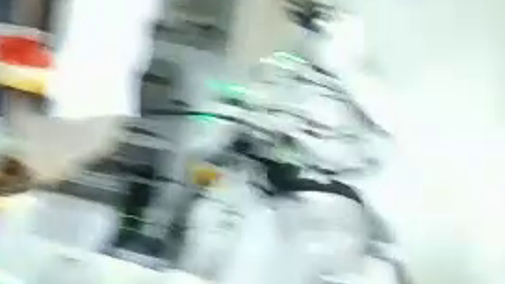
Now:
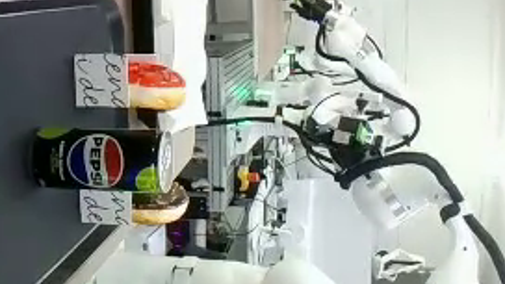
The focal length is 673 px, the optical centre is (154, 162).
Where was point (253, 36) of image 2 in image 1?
[233, 32]
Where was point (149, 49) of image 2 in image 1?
[45, 24]
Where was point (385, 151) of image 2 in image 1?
[314, 177]
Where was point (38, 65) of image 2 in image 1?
out of view
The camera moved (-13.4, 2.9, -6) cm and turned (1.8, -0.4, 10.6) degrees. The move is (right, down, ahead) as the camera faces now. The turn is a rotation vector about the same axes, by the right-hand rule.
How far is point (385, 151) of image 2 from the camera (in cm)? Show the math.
Match in image 1: (314, 177)
Lens distortion: too large to triangulate
Depth by eye: about 114.7 cm
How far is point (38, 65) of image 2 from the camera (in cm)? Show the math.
Match in image 1: out of view, so can't triangulate
Depth by eye: about 57.0 cm
